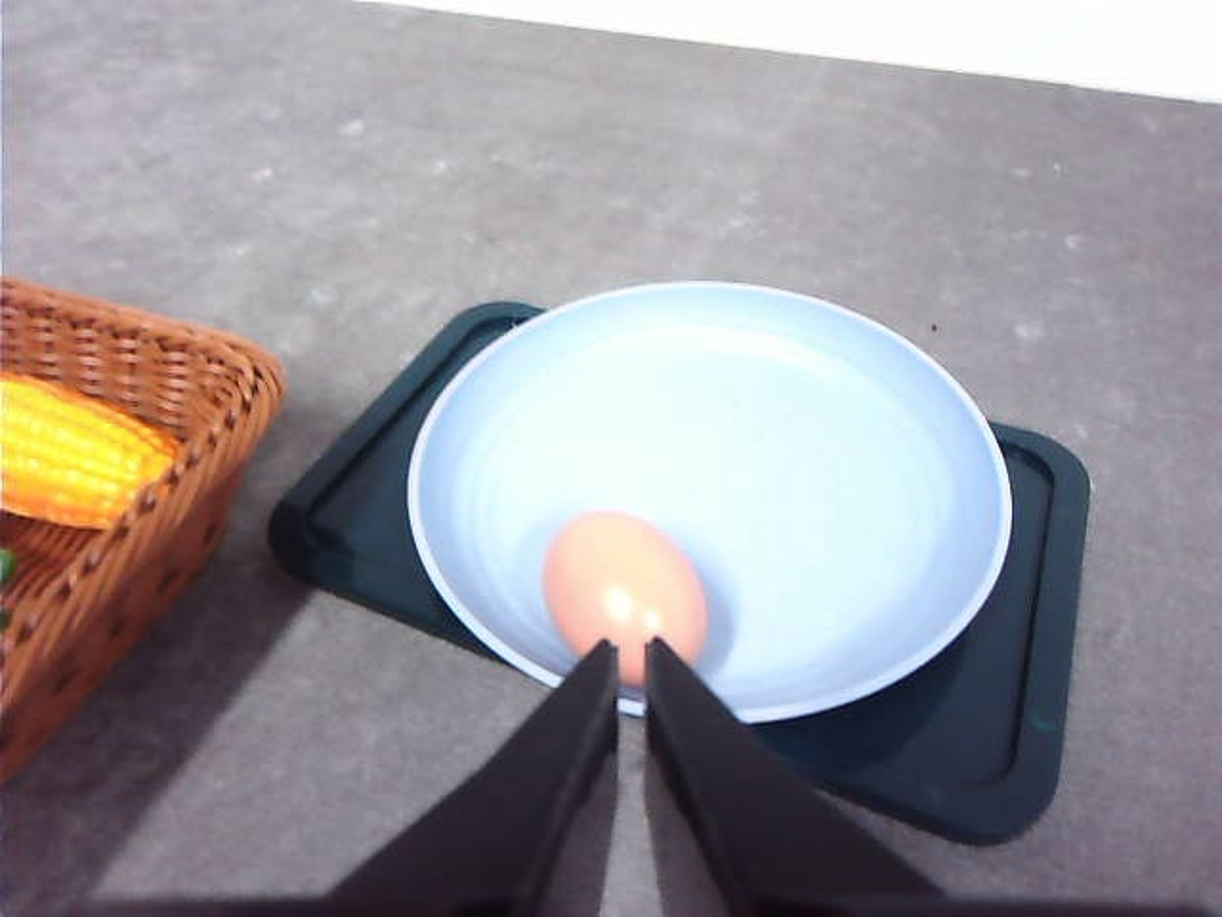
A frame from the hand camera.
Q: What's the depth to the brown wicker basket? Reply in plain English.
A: Its depth is about 22.1cm.
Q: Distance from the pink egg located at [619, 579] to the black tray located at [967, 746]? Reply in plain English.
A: Roughly 11.0cm in a straight line.
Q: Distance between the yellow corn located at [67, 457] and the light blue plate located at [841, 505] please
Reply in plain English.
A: They're about 25.7cm apart.
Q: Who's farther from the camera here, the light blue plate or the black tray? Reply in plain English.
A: The more distant is the light blue plate.
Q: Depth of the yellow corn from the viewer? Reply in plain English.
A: 27.8cm or so.
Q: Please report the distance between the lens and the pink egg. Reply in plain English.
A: It's 24.1cm away.
